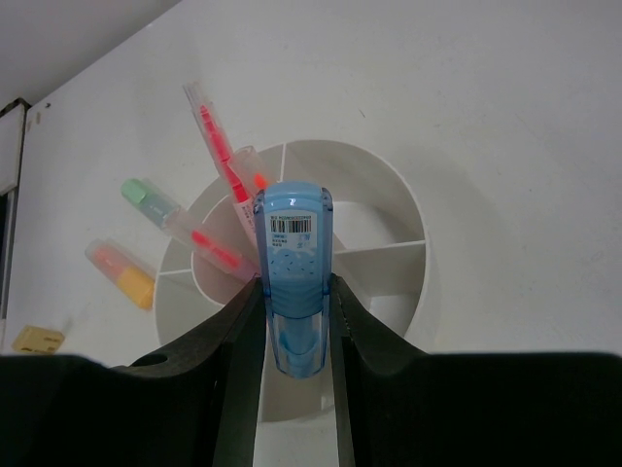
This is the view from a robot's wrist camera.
In this image, the depth of the spot at <592, 58> is roughly 0.273 m.
In this image, the depth of the spot at <212, 50> is roughly 0.471 m.
In this image, the depth of the blue highlighter at <294, 263> is roughly 0.131 m.
In this image, the depth of the spot at <478, 346> is roughly 0.223 m.
In this image, the depth of the spot at <103, 219> is roughly 0.410 m.
In this image, the depth of the spot at <346, 127> is roughly 0.334 m.
Of the spot at <4, 74> and the spot at <188, 250>, the more distant from the viewpoint is the spot at <4, 74>.
